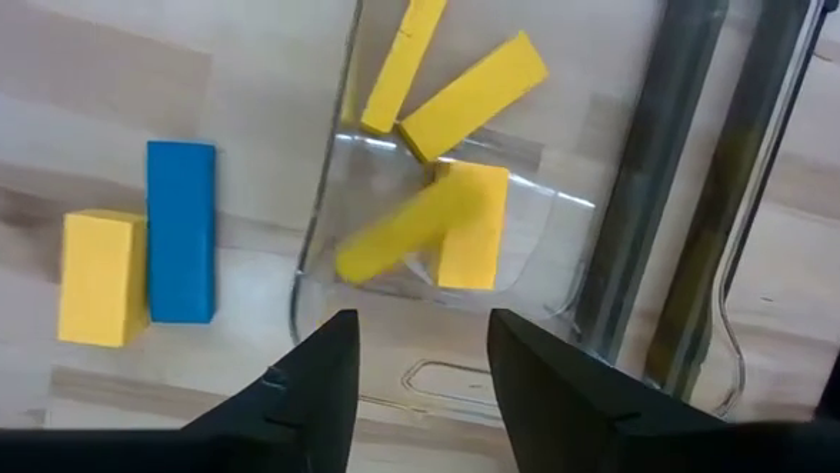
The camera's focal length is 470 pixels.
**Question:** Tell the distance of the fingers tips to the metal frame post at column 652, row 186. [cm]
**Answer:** 20.7 centimetres

